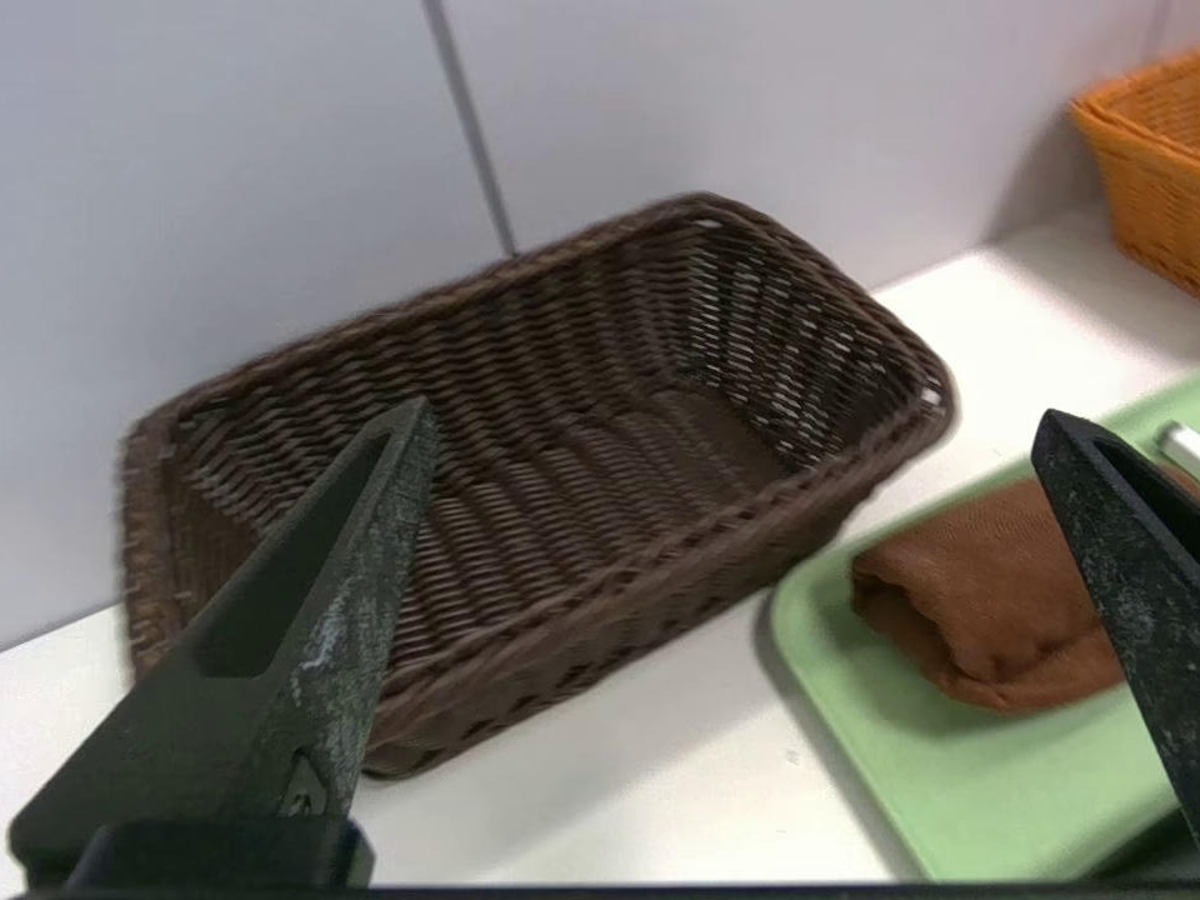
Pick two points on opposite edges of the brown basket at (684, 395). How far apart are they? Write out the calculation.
True size ≈ 18.7 cm
Edges: (429, 293), (614, 667)
Size in the image = √((614 - 429)² + (667 - 293)²) = 417 px
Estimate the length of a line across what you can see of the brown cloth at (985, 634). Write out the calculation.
True size ≈ 7.4 cm
Edges: (934, 516), (1019, 711)
Size in the image = √((1019 - 934)² + (711 - 516)²) = 213 px
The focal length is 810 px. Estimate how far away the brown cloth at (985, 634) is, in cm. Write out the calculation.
Distance from the camera = focal length · true size / size in the image = 810 · 7.4 / 213 = 28.1 cm
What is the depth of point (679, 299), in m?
0.421
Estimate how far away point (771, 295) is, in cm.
37.7
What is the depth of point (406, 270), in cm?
36.5
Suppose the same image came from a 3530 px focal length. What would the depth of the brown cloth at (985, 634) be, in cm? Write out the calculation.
Distance from the camera = focal length · true size / size in the image = 3530 · 7.4 / 213 = 122.6 cm
